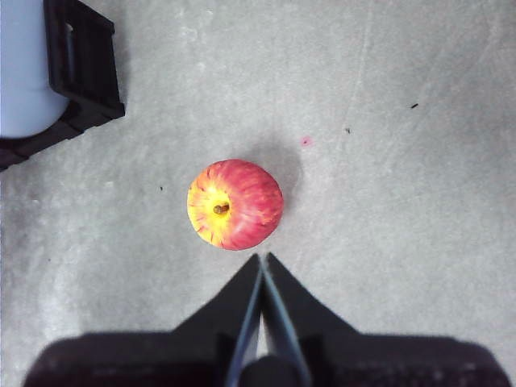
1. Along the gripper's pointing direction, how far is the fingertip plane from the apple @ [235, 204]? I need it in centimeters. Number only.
13.3
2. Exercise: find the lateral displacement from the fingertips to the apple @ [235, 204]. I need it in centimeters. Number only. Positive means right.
-2.1
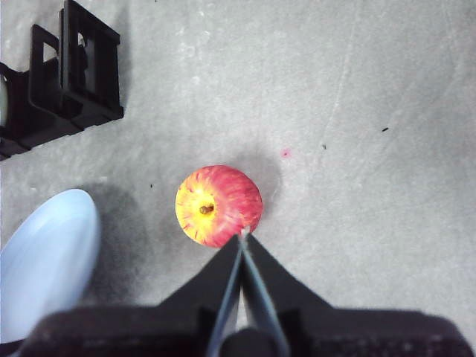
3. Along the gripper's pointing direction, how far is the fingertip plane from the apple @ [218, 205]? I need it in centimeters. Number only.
13.3
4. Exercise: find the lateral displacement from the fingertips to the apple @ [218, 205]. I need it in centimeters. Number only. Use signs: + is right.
-2.1
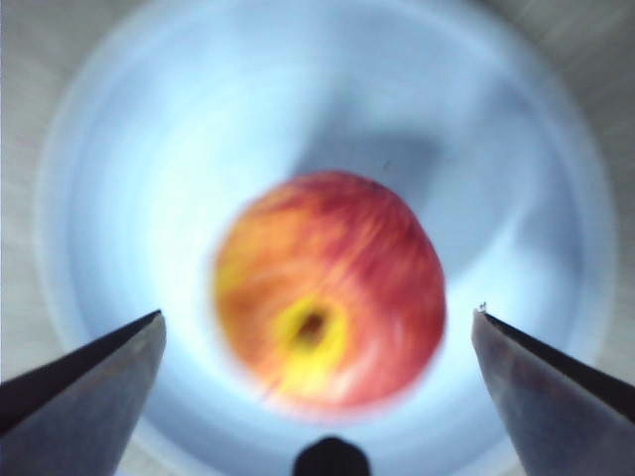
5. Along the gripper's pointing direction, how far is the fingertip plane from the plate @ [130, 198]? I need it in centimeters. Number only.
6.6
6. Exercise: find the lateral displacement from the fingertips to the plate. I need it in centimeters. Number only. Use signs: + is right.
-8.1
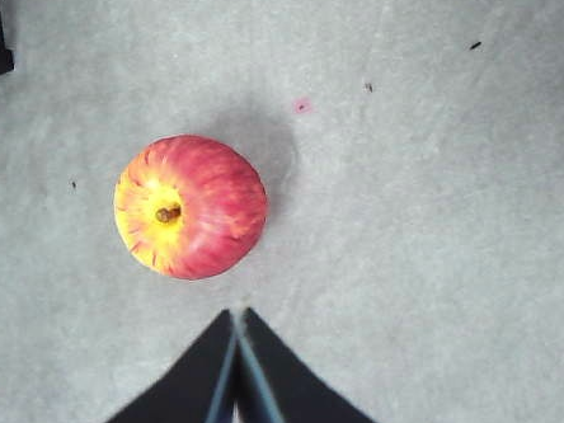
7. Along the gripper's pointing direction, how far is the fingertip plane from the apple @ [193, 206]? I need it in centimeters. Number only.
13.5
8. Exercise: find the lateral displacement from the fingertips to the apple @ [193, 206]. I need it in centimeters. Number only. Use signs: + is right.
-2.1
